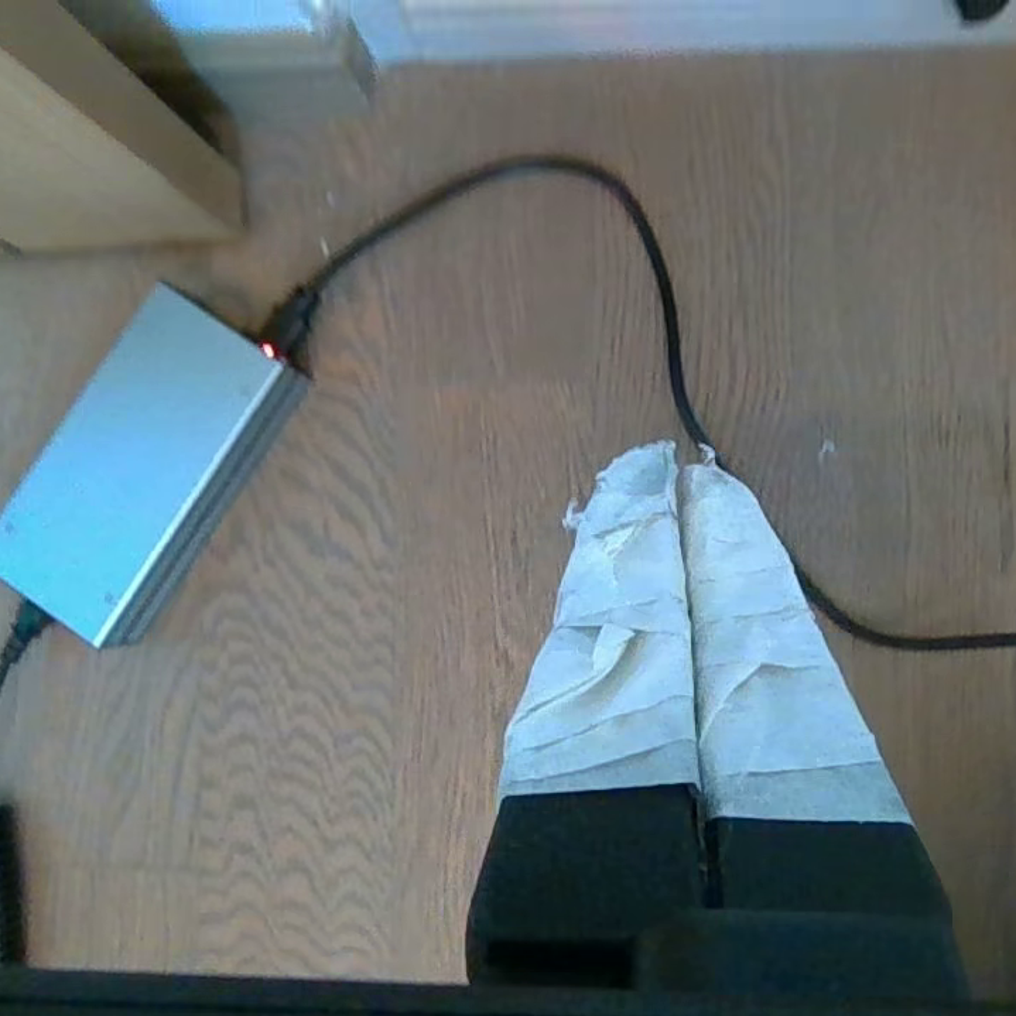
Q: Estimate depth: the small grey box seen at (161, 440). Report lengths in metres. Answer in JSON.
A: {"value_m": 0.589}
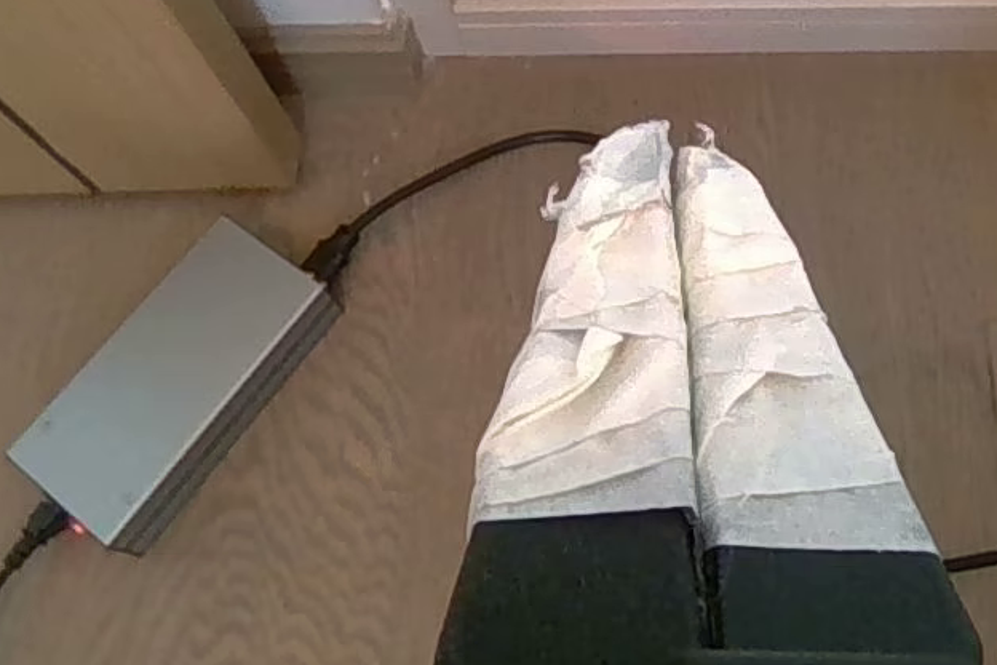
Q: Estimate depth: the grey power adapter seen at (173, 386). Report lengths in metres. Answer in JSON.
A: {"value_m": 0.716}
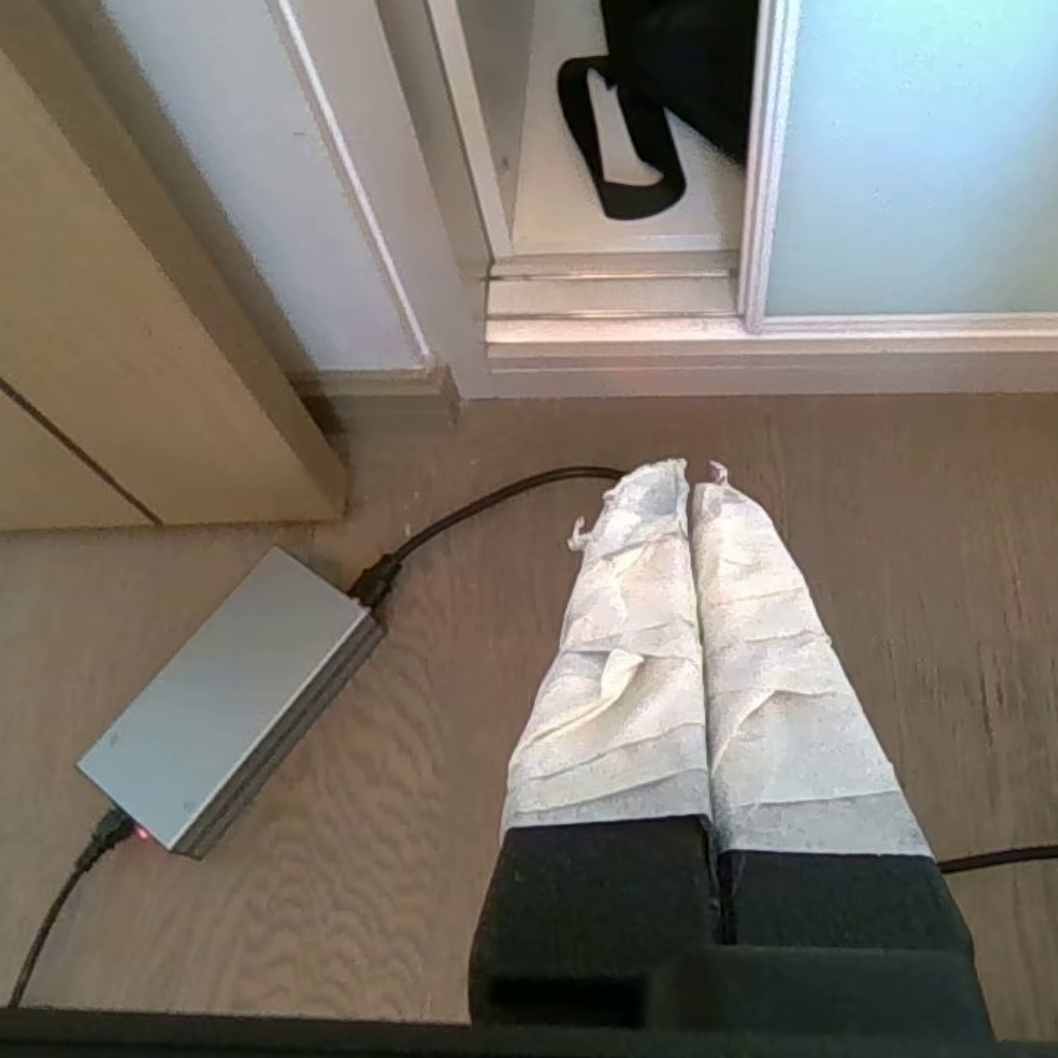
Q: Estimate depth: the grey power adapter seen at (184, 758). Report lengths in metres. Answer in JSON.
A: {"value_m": 0.700}
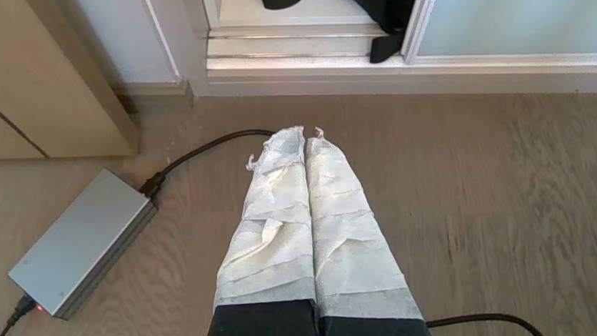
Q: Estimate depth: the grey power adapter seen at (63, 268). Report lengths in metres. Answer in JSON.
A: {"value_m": 0.702}
